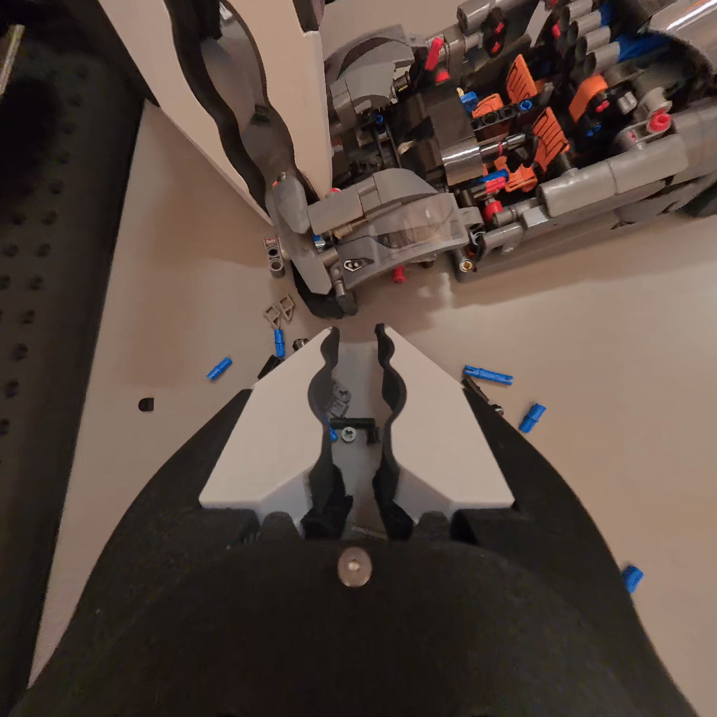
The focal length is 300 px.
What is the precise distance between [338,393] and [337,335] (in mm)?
41

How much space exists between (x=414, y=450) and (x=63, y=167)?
0.280 m

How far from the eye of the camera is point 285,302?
17.9 centimetres

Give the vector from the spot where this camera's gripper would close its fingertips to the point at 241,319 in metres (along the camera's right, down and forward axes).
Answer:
(-0.072, -0.009, 0.031)

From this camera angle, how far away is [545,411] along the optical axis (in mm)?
150

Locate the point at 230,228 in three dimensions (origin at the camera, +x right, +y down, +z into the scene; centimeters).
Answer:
(-8.2, -8.4, 19.4)

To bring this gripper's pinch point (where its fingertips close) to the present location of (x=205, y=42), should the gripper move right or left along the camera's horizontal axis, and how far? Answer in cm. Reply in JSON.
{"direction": "left", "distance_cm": 6.9}

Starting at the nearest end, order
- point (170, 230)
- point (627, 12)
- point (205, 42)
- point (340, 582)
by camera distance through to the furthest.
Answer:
point (340, 582) < point (627, 12) < point (205, 42) < point (170, 230)

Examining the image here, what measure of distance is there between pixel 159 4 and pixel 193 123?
0.034 metres

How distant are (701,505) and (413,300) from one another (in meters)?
0.161

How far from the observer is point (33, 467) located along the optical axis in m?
0.169

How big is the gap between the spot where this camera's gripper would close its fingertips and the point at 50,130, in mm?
253

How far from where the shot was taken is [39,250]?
0.614 ft

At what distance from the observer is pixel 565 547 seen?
56 mm

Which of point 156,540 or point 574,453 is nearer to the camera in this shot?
point 156,540

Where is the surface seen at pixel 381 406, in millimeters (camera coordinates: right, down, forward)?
(13, 26, 162)

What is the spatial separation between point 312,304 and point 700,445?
0.642 feet

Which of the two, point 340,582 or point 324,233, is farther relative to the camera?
point 324,233

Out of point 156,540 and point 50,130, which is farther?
point 50,130

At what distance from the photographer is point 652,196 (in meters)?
0.133

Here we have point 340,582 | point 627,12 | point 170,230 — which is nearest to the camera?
point 340,582

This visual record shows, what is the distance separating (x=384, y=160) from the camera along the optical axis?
0.147m

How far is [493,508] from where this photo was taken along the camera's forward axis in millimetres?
63

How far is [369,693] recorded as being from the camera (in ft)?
0.124

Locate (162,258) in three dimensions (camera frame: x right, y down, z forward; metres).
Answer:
(-0.129, -0.066, 0.198)

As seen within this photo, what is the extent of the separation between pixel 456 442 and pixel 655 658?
4.4cm

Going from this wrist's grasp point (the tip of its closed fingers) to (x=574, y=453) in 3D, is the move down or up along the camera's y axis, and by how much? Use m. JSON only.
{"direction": "down", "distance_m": 0.061}
